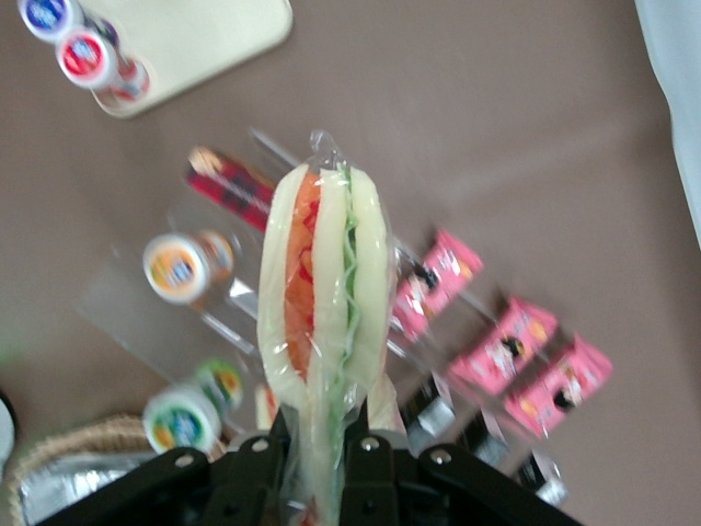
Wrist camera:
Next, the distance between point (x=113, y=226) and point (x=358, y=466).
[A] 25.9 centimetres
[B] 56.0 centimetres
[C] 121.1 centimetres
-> [B] 56.0 centimetres
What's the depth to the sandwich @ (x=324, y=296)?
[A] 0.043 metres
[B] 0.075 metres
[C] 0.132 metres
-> [C] 0.132 metres
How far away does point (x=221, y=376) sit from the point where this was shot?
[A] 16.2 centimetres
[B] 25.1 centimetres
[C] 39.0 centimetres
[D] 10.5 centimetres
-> [C] 39.0 centimetres
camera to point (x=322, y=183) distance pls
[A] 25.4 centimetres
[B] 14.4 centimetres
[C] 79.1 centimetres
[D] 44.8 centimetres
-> [B] 14.4 centimetres
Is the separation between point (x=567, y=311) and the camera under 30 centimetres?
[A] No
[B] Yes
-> [A] No
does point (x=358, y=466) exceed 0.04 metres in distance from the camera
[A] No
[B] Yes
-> [B] Yes
